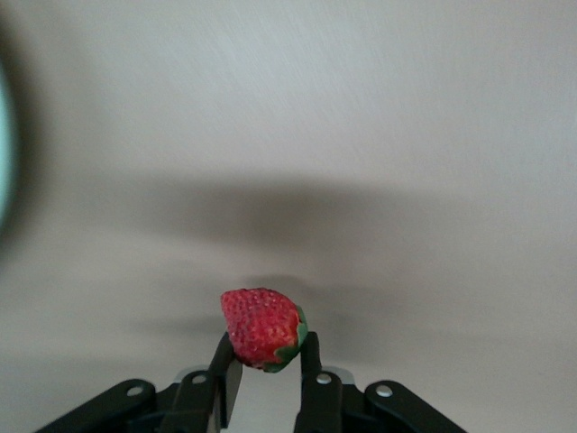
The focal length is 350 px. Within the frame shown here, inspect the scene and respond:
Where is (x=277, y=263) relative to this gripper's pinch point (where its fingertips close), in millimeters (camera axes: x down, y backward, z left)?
(-40, -16, -3)

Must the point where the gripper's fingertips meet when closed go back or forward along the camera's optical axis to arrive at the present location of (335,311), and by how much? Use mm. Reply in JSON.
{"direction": "forward", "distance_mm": 23}

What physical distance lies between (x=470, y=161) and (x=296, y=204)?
0.088 metres

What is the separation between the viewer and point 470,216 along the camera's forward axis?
17.6 cm

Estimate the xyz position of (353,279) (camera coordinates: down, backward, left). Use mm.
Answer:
(31, -183, -33)

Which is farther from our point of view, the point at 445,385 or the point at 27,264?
the point at 445,385

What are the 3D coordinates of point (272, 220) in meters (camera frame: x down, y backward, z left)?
(0.000, -0.175, 0.009)

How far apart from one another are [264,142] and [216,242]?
5.5 cm

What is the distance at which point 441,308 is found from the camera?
188mm

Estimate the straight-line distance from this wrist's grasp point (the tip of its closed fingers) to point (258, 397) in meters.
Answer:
0.053

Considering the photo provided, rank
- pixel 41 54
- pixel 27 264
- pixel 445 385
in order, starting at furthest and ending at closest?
pixel 445 385, pixel 27 264, pixel 41 54

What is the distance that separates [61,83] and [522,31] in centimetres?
21.0

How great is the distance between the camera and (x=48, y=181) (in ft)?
0.548

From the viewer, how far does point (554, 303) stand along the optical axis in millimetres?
188

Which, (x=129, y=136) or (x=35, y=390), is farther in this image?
(x=35, y=390)

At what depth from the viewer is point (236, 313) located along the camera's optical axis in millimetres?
143

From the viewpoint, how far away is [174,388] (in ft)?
0.395

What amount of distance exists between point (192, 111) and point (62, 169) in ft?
0.226

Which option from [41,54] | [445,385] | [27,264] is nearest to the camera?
[41,54]

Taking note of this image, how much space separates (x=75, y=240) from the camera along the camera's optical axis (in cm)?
17.5

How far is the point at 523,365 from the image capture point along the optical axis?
0.646 ft

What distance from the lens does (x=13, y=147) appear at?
15.9 cm

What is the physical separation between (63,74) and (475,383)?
267mm

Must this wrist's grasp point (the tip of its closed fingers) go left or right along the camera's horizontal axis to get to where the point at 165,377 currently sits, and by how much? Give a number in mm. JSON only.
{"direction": "left", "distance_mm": 60}

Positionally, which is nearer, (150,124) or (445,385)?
(150,124)

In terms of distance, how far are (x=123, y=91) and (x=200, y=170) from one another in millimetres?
50

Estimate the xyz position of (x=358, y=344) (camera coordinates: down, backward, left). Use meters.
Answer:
(0.068, -0.192, -0.037)
